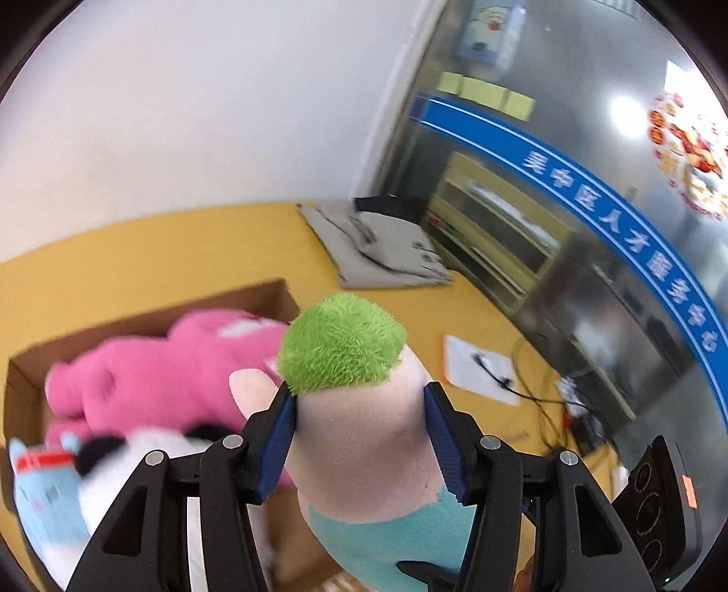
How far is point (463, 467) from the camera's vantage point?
0.218 feet

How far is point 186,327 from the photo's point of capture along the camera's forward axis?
0.277 meters

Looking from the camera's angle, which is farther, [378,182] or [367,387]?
[378,182]

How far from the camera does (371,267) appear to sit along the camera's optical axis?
584mm

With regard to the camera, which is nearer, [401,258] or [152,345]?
[152,345]

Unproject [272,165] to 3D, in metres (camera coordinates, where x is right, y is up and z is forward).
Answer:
(-0.234, 0.400, 0.651)

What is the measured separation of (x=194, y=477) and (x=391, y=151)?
94.0 centimetres

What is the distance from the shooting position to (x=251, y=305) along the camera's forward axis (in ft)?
1.222

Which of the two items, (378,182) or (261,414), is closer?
(261,414)

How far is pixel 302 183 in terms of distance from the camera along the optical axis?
75.0 centimetres

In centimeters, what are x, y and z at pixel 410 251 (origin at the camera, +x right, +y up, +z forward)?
(12.4, 15.4, 66.4)

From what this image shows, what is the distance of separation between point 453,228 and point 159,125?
2.749 ft

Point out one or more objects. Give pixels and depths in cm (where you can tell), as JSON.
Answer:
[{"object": "cardboard box", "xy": [155, 326], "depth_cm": 28.4}, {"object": "pink plush", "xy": [159, 373], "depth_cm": 20.6}, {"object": "plush doll", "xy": [360, 428], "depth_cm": 9.7}, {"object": "light blue plush", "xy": [40, 492]}]

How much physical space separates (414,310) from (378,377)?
1.593ft

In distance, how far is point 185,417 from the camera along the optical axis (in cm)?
20.1

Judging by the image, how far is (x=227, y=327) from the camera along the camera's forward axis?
0.966 ft

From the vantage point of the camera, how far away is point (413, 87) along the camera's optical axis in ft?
2.099

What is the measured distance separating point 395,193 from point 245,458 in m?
0.982
